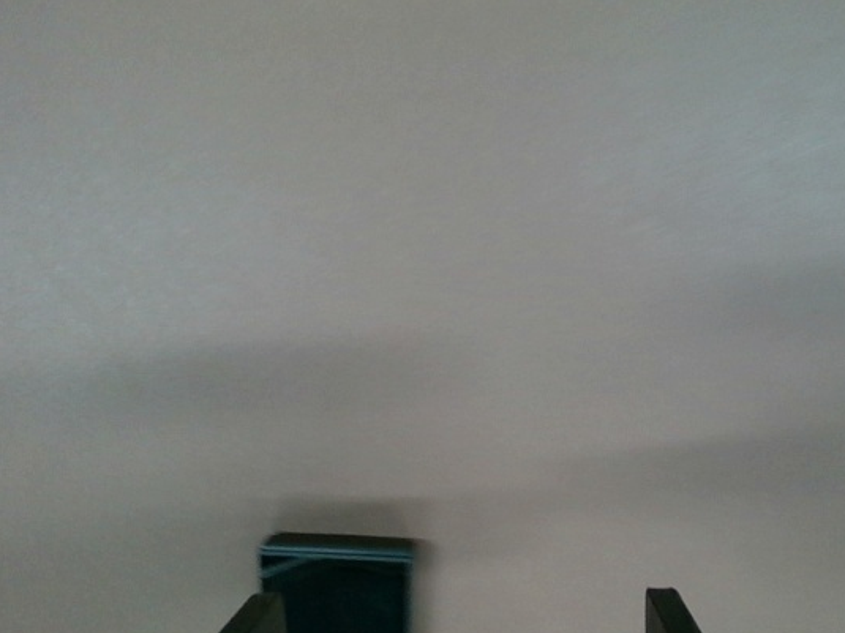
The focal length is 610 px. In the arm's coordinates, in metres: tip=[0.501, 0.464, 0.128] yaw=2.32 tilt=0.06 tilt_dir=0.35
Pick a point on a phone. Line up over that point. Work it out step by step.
Phone: at (338, 622)
Spot straight below the gripper: (486, 460)
Gap right in the picture ≈ -0.071 m
Gap up in the picture ≈ -0.075 m
Picture right, in the arm's axes = (cos(yaw), sin(yaw)) = (cos(2.32), sin(2.32)) = (-0.681, 0.732)
Picture up, in the arm's axes = (-sin(yaw), cos(yaw)) = (-0.732, -0.681)
Move = gap right × picture right + gap up × picture up = -0.071 × (-0.681, 0.732) + (-0.075) × (-0.732, -0.681) = (0.103, -0.001) m
New position = tip + move = (0.501, 0.464) + (0.103, -0.001) = (0.604, 0.463) m
Distance to move = √(0.103² + (-0.001)²) = 0.103 m
Already lined up (within 0.02 m)? 0.103 ≥ 0.02, so no
